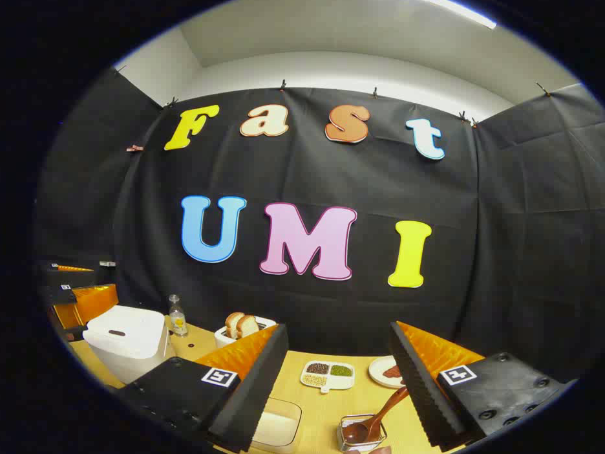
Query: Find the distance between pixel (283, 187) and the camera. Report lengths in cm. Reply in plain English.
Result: Measured from the camera, pixel (283, 187) is 82.6 cm away.
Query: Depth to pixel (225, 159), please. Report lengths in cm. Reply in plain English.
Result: Along the camera's viewing axis, pixel (225, 159) is 83.8 cm out.
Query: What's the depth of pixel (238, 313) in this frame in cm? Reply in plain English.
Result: The estimated depth of pixel (238, 313) from the camera is 52.7 cm.
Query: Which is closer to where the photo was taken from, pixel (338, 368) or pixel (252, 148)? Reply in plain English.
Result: Comparing pixel (338, 368) and pixel (252, 148), the smaller distance from the camera belongs to pixel (338, 368).
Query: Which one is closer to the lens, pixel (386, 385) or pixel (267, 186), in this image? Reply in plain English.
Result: When pixel (386, 385) and pixel (267, 186) are compared by distance to the camera, the closer is pixel (386, 385).
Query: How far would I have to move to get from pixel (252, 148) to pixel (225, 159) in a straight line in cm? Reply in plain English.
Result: Measured in 3D, the distance from pixel (252, 148) to pixel (225, 159) is 13.0 cm.
